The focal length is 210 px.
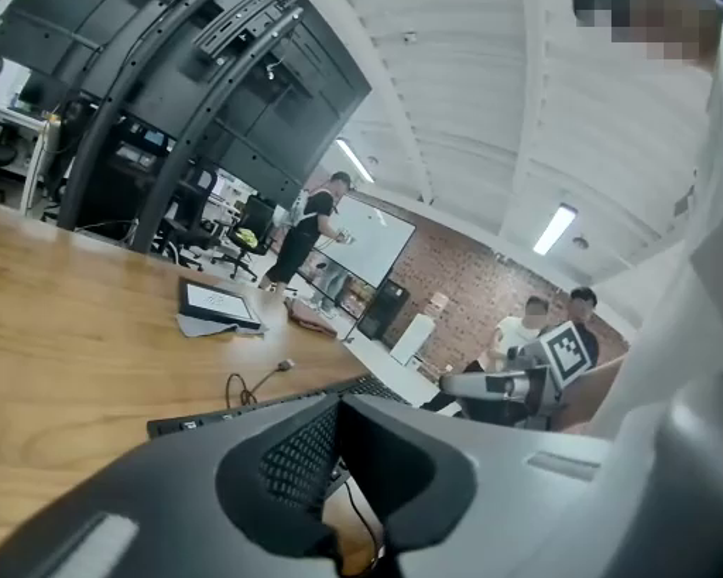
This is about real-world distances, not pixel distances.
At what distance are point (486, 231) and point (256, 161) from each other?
3.94 meters

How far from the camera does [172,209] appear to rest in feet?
4.14

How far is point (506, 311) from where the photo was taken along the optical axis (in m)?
3.18

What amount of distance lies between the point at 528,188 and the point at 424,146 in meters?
1.48

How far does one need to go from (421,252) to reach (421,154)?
1.63m

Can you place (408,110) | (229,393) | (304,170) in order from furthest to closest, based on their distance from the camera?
1. (408,110)
2. (304,170)
3. (229,393)

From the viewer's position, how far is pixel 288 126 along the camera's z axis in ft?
1.99

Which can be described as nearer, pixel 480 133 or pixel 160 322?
pixel 160 322

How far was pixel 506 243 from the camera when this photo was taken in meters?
3.35

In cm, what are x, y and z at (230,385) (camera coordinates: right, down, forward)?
(-16.5, 12.3, 22.7)

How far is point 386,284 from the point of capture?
349.0 cm

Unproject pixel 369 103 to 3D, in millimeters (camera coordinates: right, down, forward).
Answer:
(146, -2434, 2316)

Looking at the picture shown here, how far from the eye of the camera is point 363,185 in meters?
4.36

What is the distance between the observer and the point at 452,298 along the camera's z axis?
3467 millimetres

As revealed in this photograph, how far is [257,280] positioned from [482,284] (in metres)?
3.52

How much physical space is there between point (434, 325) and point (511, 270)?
66.59 inches

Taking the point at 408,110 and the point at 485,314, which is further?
the point at 485,314

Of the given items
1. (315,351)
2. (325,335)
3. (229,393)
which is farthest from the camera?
(325,335)

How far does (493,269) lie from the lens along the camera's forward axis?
336.4cm

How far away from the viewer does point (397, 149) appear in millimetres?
3011

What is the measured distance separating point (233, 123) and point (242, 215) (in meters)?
2.39

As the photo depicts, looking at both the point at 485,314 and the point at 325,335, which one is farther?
the point at 485,314

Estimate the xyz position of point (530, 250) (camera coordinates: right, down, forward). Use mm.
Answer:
(2922, -673, 3193)
